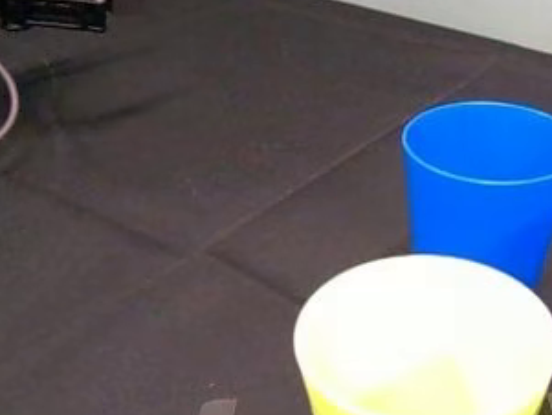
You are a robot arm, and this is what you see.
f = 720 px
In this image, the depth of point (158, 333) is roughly 302 mm.
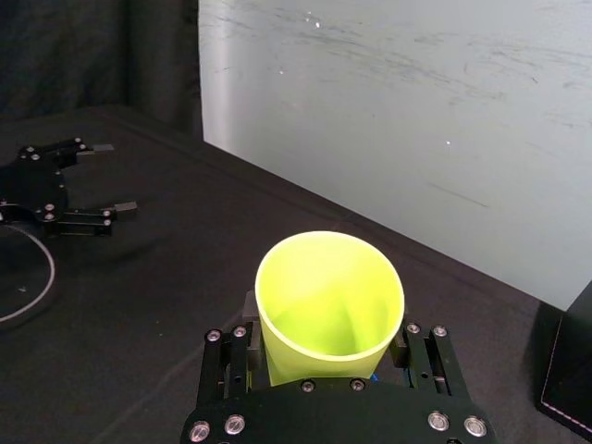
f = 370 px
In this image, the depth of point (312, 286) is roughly 188 mm.
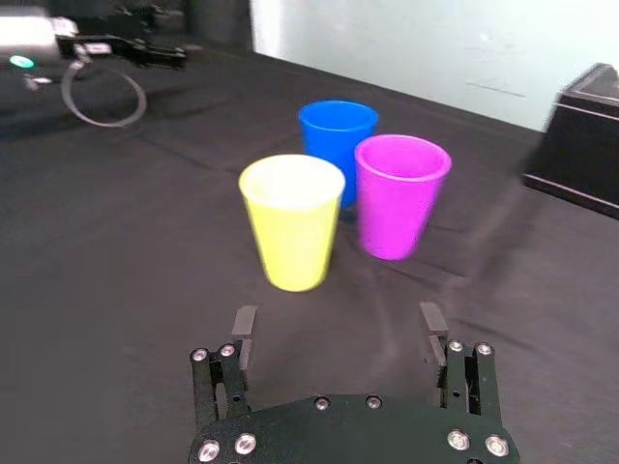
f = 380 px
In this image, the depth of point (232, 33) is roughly 960 mm.
